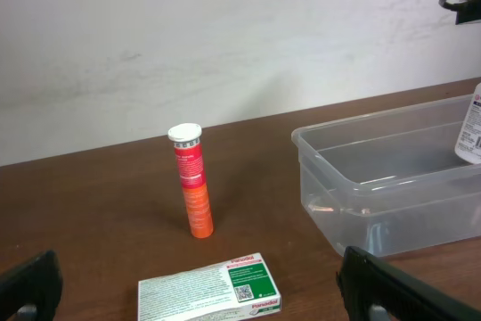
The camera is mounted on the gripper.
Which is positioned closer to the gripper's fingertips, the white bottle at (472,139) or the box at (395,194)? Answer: the box
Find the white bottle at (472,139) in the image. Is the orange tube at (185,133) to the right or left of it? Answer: left
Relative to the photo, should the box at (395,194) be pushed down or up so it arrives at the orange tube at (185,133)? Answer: up
